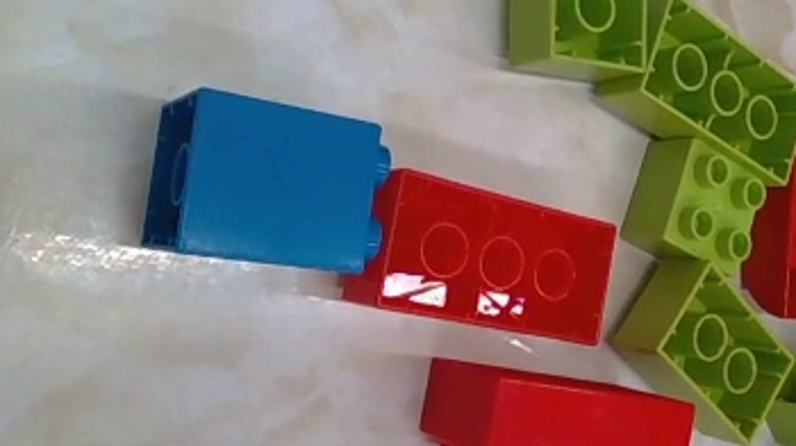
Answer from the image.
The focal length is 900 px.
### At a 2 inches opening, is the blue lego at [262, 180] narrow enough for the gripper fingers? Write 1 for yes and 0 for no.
1

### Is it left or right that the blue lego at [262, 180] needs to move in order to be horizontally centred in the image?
right

